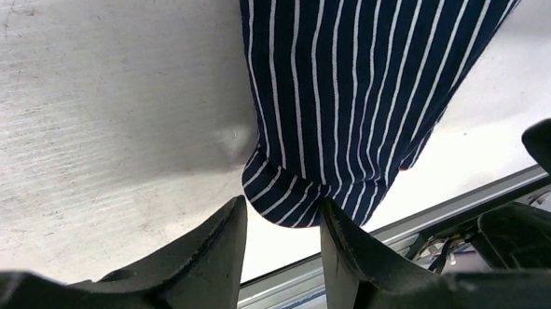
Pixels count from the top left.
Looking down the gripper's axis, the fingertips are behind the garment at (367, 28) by 1 in.
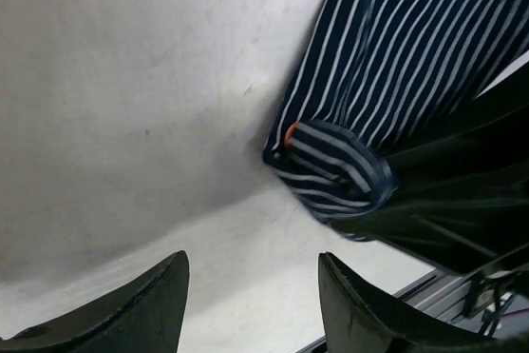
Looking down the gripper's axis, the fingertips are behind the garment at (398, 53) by 3 in.
